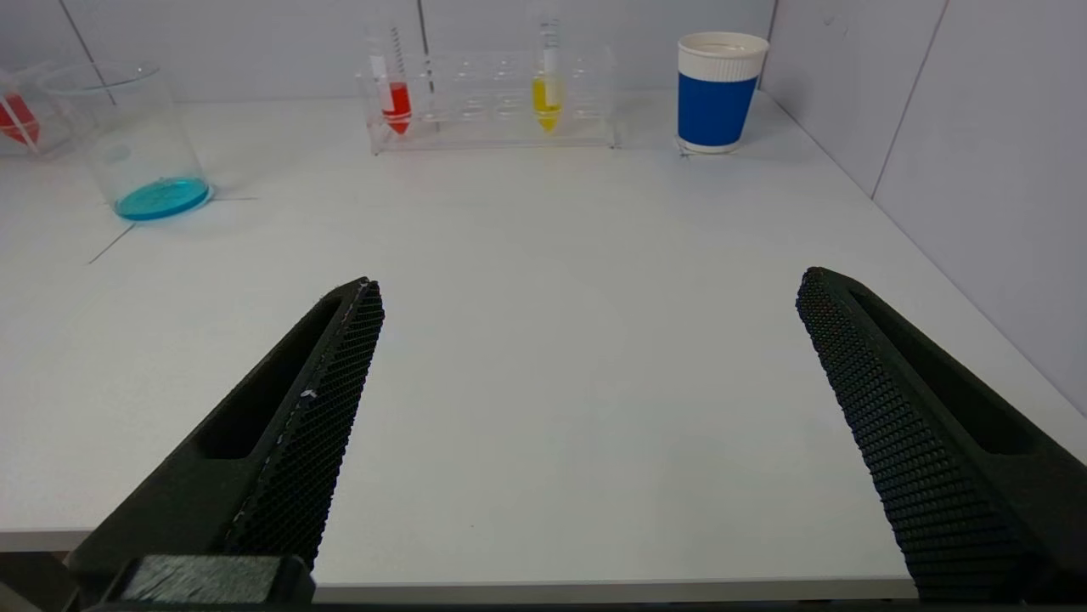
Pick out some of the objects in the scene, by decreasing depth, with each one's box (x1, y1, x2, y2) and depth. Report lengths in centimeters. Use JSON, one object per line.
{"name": "clear test tube rack", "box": [357, 28, 619, 155], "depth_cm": 57.8}
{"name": "red liquid test tube", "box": [382, 82, 412, 135], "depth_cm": 52.6}
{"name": "yellow liquid test tube", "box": [533, 76, 563, 133], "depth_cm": 51.3}
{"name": "blue white paper cup", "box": [679, 32, 769, 154], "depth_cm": 46.2}
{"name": "clear plastic cup", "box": [40, 63, 212, 220], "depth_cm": 41.5}

